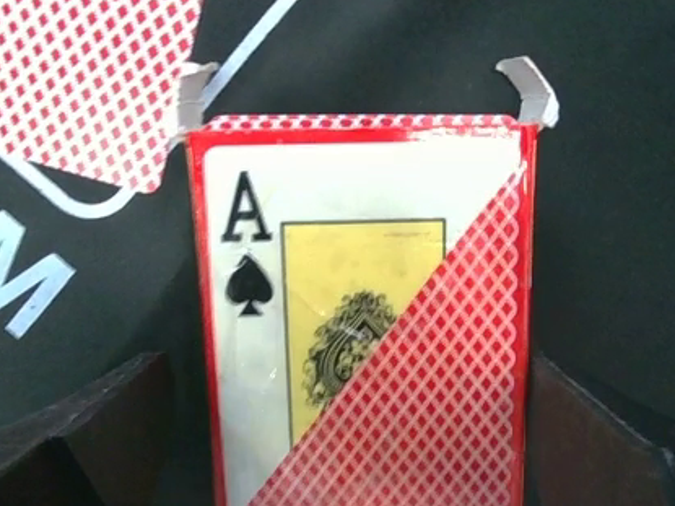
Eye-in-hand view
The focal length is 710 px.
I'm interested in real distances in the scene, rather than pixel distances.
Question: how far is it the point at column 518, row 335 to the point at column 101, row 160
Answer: 96 mm

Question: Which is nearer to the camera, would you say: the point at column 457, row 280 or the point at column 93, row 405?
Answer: the point at column 93, row 405

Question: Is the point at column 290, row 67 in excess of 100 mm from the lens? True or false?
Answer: true

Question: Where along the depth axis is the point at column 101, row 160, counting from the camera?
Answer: 156 mm

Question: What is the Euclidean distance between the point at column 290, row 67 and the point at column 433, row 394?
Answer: 74 mm

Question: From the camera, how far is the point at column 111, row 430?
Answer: 122 mm

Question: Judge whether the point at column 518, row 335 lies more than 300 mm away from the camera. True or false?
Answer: false

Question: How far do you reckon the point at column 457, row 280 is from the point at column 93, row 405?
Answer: 70 mm

